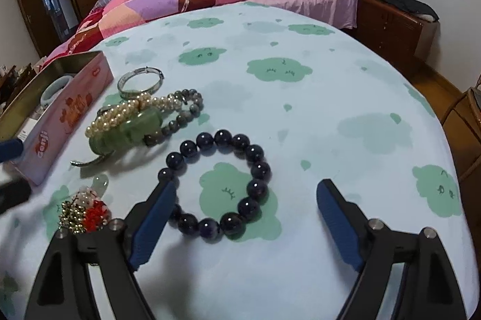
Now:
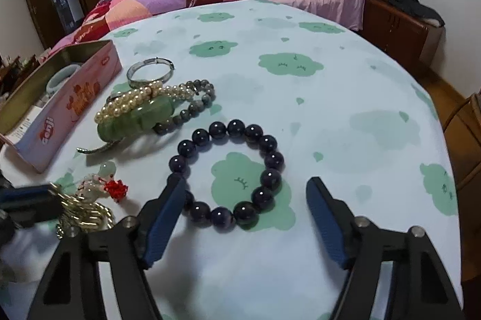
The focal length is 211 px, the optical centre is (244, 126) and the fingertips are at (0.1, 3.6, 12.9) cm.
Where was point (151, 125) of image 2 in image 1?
[140, 137]
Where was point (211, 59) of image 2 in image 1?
[200, 66]
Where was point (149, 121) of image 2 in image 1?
[137, 134]
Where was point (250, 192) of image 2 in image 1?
[236, 203]
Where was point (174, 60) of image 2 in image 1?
[163, 69]
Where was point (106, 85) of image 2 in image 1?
[98, 96]
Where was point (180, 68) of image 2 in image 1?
[169, 77]
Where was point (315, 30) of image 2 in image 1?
[304, 32]
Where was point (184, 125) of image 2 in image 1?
[173, 136]
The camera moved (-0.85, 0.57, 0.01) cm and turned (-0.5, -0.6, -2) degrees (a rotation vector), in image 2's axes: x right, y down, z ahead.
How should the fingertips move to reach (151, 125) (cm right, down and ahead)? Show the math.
Same point in image 1: (140, 137)
Lens distortion: small
Corrected for the turn = (140, 137) rotated by (0.5, 0.6, 2) degrees = (142, 132)
Parallax in x = 142 − 151 = -9 px, too small to triangulate
Depth ≈ 15.0 cm
Right of the camera ≈ -7.1 cm
Down from the camera ≈ -0.1 cm
Offset = (right, down, depth) − fingertips = (-7.1, -0.1, 15.0) − (0.1, 3.6, 12.9) = (-7.2, -3.7, 2.1) cm
Between the fingers? no
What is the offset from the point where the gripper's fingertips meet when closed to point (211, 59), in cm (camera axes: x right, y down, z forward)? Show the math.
Same point in image 1: (200, 66)
Lens distortion: small
Corrected for the turn = (200, 66) rotated by (0.5, 0.6, 2) degrees = (204, 63)
Parallax in x = 204 − 211 = -7 px, too small to triangulate
Depth ≈ 24.3 cm
Right of the camera ≈ -3.9 cm
Down from the camera ≈ -8.1 cm
Offset = (right, down, depth) − fingertips = (-3.9, -8.1, 24.3) − (0.1, 3.6, 12.9) = (-4.0, -11.7, 11.4) cm
Between the fingers? no
